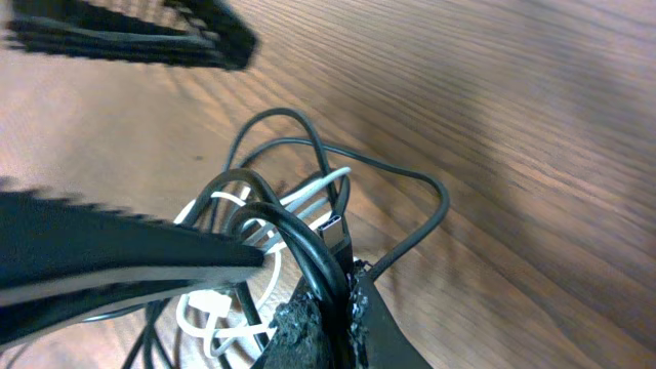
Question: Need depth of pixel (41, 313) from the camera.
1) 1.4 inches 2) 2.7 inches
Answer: 2

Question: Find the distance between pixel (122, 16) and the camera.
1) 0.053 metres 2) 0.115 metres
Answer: 2

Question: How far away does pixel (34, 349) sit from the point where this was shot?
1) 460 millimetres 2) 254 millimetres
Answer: 2

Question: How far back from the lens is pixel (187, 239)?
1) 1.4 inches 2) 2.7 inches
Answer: 2

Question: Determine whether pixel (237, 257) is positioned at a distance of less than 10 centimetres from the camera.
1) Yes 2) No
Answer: 1

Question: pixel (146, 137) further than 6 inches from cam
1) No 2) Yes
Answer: 2

